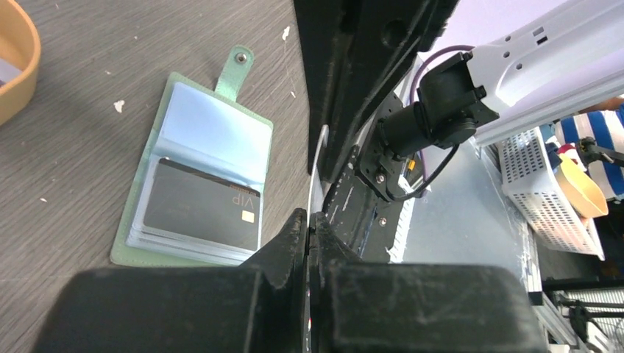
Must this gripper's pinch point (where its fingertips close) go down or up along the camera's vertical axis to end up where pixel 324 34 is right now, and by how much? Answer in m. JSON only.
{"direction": "up", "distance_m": 0.069}

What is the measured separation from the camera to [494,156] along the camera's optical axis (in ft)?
2.562

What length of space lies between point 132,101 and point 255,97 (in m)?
0.119

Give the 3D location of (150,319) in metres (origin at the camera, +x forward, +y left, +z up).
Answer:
(0.030, 0.016, -0.014)

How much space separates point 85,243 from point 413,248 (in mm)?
361

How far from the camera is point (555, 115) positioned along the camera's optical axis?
0.627m

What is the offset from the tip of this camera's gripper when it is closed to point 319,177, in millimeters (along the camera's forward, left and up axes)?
(9, -6, 18)

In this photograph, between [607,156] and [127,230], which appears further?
[607,156]

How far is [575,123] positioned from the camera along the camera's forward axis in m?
1.270

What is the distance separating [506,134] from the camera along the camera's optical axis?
0.692m

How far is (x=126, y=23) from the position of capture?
0.258 meters

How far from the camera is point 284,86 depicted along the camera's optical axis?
1.181 ft

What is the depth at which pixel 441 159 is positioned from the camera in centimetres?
56.9

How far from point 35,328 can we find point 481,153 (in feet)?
2.560

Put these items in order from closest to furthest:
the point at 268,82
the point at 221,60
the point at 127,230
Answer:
the point at 127,230, the point at 221,60, the point at 268,82

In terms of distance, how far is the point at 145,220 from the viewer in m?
0.203

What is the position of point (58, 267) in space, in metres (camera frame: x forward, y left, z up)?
(0.181, 0.146, -0.051)

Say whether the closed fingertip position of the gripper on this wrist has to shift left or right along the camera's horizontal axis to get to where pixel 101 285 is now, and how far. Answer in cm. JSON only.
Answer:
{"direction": "left", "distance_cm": 1.9}

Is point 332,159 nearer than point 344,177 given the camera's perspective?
Yes

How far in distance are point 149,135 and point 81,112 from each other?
1.74 inches

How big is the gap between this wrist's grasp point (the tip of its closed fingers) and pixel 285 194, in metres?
0.163

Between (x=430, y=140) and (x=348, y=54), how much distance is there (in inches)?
12.19

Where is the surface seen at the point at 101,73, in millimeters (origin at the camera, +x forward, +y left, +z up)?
(232, 155, 78)

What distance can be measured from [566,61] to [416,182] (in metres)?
0.237

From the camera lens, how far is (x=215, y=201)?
0.241 meters

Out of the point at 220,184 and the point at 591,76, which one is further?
the point at 591,76

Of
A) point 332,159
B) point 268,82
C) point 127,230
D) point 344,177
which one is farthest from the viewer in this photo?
point 344,177
